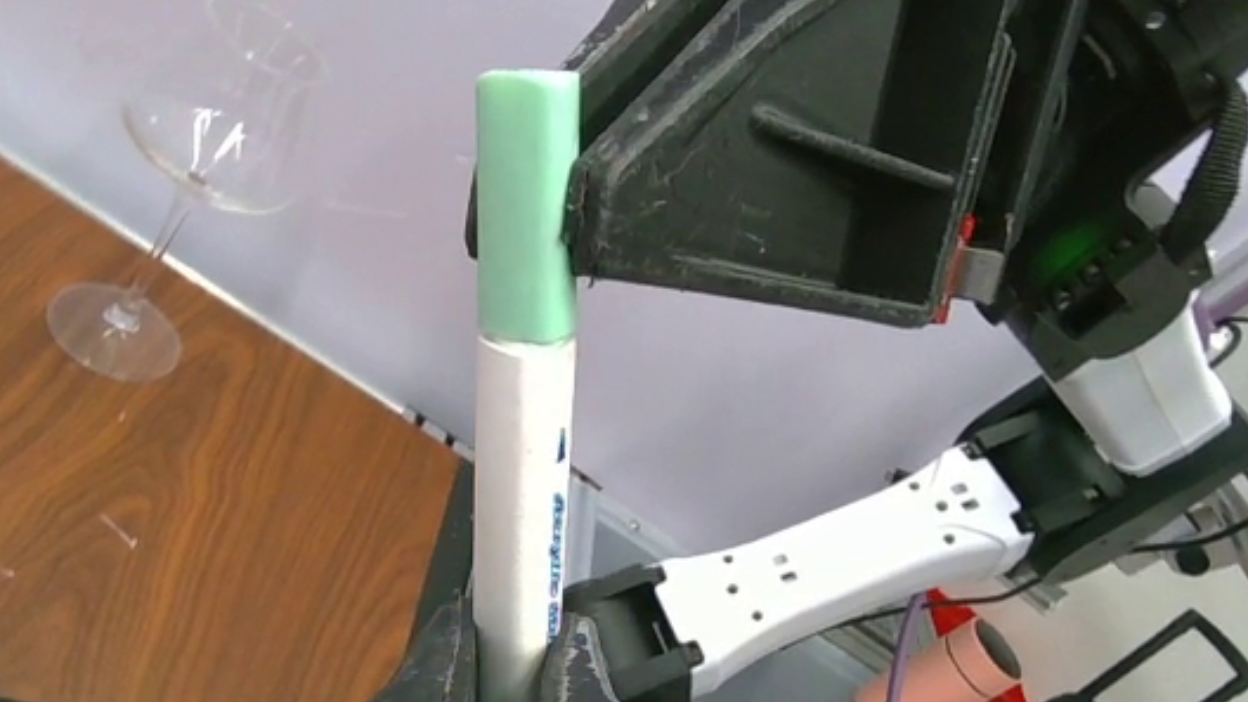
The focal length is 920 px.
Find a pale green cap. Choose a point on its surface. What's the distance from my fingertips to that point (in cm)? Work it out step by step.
Where the fingertips would meet: pixel (514, 635), depth ≈ 14.8 cm
Pale green cap: pixel (528, 107), depth ≈ 10.1 cm
Ahead = object depth − fingertip depth = 10.1 − 14.8 = -4.7 cm
Right of the fingertips ≈ 0.4 cm
Down from the fingertips ≈ -6.6 cm
Distance = √(ahead² + right² + down²) = √((-4.7)² + 0.4² + (-6.6)²) = 8.1 cm
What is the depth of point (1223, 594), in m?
2.08
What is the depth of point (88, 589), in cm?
45.6
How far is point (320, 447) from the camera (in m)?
0.63
